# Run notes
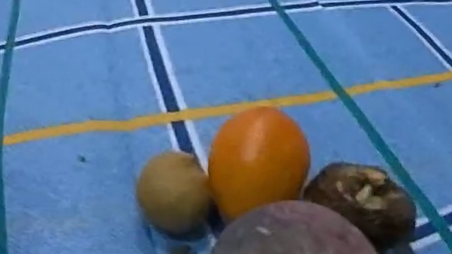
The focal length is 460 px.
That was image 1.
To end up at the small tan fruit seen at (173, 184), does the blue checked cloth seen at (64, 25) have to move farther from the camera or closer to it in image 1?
Closer.
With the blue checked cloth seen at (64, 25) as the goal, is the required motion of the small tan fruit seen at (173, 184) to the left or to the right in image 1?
Left.
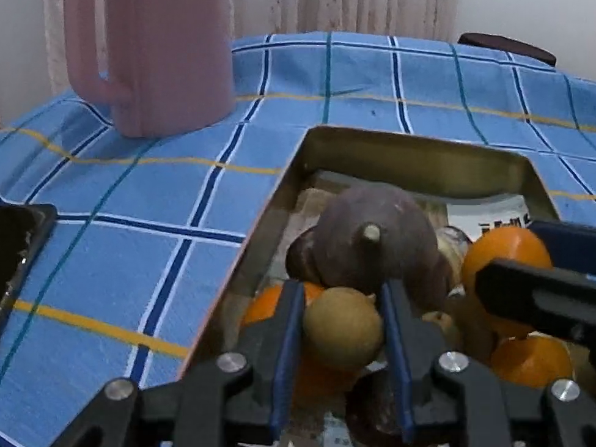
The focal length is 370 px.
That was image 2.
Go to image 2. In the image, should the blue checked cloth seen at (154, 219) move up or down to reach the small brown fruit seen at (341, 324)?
Down.
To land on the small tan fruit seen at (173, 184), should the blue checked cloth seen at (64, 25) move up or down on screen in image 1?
Down.
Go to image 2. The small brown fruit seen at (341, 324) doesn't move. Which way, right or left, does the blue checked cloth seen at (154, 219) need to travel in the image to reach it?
Right.
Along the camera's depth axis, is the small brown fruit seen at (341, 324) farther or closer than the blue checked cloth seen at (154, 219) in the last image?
Closer.
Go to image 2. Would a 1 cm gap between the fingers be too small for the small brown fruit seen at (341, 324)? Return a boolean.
True
